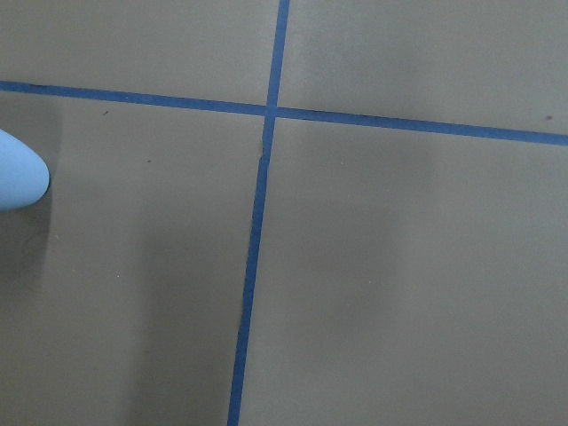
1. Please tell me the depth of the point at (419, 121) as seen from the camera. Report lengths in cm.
The depth is 38.9 centimeters.
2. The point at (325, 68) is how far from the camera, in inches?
I'd estimate 15.6 inches.
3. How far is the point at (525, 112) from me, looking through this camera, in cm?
Roughly 38.7 centimeters.
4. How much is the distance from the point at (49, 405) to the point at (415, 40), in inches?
Somewhere around 19.1 inches.
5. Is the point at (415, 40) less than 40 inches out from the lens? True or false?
True
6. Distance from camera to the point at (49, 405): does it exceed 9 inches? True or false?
True
